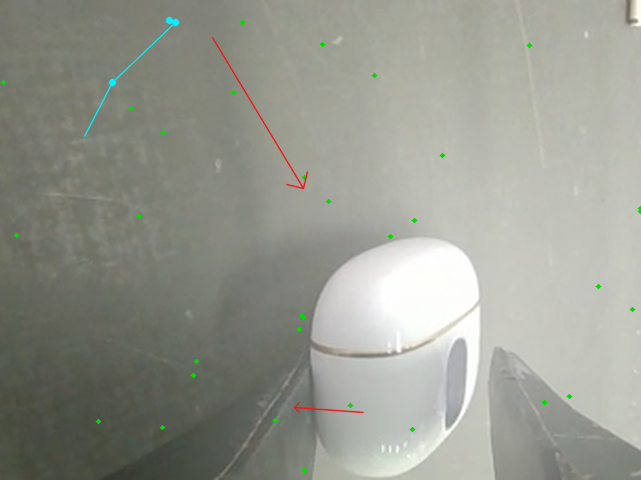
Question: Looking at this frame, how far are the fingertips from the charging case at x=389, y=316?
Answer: 1.9 cm.

